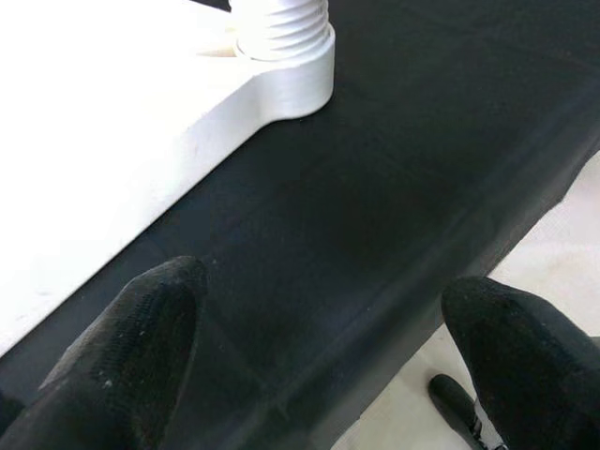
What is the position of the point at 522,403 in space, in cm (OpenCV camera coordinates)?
(4.2, 3.4, 7.3)

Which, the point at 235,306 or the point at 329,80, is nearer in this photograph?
the point at 235,306

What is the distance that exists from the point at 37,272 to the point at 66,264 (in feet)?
0.035

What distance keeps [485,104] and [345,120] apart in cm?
8.5

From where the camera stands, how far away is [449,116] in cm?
22.4

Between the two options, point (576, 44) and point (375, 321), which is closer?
point (375, 321)

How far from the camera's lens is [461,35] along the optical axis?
0.268 metres

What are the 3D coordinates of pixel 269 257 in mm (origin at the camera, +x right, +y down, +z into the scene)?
(-15, 15, 181)

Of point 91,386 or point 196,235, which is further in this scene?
point 196,235

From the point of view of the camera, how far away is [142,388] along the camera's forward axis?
2.53 inches

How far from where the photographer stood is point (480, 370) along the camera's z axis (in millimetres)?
85

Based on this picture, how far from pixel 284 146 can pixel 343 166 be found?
3.6 cm

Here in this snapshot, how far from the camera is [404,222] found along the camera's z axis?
187 mm

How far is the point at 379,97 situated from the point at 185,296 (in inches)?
7.72

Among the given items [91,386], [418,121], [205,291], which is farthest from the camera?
[418,121]

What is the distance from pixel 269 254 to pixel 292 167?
5.4 cm

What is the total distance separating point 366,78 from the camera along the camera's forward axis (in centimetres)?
24.8

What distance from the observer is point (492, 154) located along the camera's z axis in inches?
8.13

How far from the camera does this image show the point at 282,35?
19.9cm

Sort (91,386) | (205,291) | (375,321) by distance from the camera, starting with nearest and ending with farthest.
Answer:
1. (91,386)
2. (205,291)
3. (375,321)

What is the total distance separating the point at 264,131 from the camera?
0.735ft

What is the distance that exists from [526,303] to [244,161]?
0.538 feet

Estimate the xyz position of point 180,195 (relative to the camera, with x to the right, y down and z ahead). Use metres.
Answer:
(-0.062, -0.015, 0.198)
